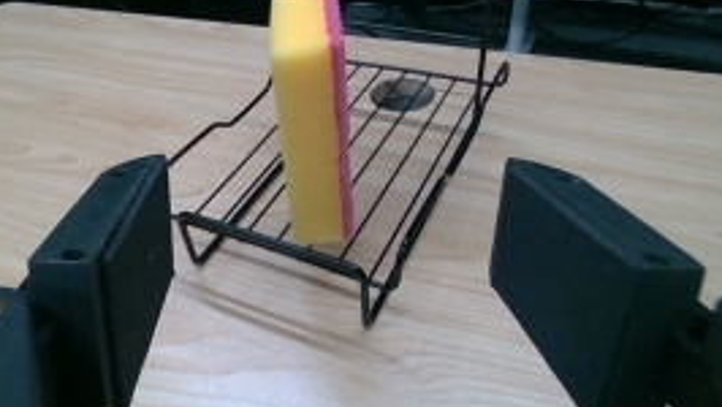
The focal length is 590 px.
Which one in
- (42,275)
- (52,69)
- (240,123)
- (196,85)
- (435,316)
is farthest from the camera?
(52,69)

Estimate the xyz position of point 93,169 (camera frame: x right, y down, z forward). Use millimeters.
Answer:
(-197, -25, 411)

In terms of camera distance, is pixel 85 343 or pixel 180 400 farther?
pixel 180 400

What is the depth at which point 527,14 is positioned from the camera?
161.0 centimetres

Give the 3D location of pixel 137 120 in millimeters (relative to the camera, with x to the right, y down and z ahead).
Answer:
(-182, -67, 459)

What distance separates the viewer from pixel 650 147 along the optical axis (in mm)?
401

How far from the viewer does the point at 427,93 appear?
461mm

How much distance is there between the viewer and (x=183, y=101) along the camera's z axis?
477 mm

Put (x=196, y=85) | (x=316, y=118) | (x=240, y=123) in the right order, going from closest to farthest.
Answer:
1. (x=316, y=118)
2. (x=240, y=123)
3. (x=196, y=85)

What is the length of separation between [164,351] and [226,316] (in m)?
0.036

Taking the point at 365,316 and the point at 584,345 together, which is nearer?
the point at 584,345

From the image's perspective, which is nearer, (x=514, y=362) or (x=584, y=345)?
(x=584, y=345)

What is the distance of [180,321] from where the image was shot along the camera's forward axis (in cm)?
30.7

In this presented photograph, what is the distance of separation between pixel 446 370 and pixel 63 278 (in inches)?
9.41

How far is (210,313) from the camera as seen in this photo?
0.311 meters

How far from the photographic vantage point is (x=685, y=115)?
42.4cm

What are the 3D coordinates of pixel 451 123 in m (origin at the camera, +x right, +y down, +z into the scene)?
(0.063, -0.057, 0.431)

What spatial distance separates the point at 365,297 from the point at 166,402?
0.106m

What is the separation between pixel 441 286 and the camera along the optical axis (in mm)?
320

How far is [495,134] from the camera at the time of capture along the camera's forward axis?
1.371 feet

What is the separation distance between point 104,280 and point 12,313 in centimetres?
1.1

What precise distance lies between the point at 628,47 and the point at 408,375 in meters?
1.760

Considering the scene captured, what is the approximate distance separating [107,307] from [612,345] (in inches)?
2.48
